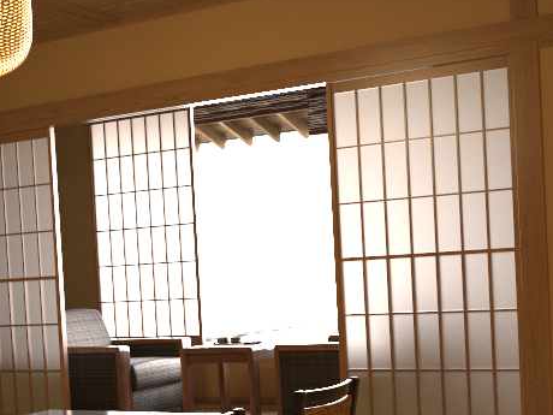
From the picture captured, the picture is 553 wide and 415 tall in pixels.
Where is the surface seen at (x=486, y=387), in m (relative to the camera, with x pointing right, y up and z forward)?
(1.55, -1.34, 7.92)

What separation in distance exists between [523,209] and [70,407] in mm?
3083

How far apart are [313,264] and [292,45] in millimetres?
8695

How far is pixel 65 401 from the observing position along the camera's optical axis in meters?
6.56

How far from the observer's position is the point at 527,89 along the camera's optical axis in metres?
5.27

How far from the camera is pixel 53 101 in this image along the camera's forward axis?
6.64 metres

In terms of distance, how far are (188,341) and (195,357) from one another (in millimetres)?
745

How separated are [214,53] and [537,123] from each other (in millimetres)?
1867

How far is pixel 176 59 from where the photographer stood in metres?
6.22

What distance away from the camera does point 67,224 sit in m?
8.69

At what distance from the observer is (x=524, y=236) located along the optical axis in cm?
524

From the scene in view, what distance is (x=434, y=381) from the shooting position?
7.87 m

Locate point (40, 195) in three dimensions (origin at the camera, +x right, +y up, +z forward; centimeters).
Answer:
(-232, 12, 1042)

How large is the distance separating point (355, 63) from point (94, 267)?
3.65 metres

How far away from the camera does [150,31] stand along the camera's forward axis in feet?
20.7

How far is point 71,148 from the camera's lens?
869 cm

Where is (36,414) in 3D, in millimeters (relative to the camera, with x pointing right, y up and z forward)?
(-1105, -949, 4791)
